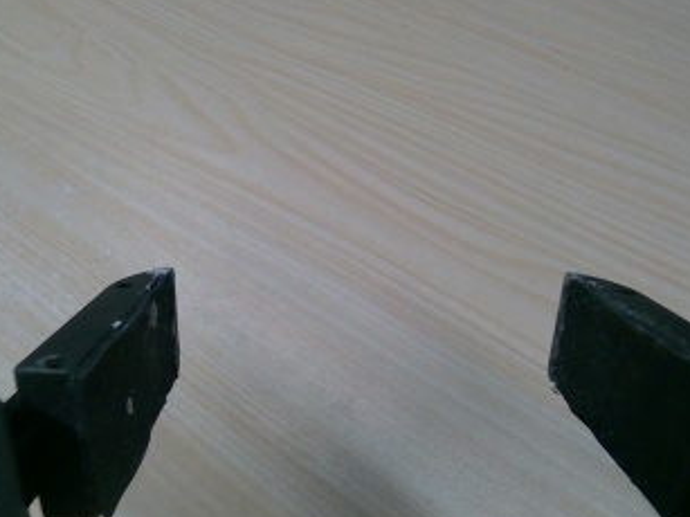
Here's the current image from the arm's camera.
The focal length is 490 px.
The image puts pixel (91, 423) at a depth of 2.5 inches.
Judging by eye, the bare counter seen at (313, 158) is 8.6 inches from the camera.
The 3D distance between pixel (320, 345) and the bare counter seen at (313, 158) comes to 3.6 inches.
